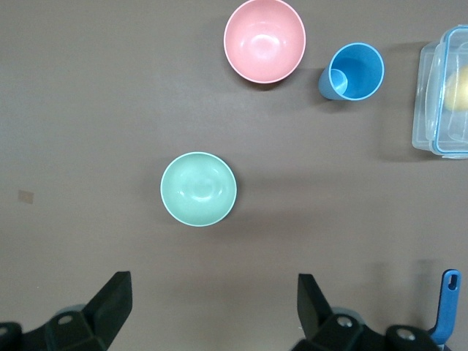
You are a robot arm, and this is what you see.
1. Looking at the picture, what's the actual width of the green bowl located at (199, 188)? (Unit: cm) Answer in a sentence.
Side to side, the width of the green bowl located at (199, 188) is about 13.7 cm.
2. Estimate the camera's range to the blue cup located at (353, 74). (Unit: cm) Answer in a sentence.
The blue cup located at (353, 74) is at a depth of 48.9 cm.
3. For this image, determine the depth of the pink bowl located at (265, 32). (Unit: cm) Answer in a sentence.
The pink bowl located at (265, 32) sits 49.4 cm from the camera.
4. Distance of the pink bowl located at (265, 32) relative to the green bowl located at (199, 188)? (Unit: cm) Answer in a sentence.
Taking depth into account, the green bowl located at (199, 188) and the pink bowl located at (265, 32) are 30.6 cm apart.
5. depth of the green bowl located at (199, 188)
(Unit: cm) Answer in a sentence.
Looking through the camera, the green bowl located at (199, 188) is about 54.7 cm away.
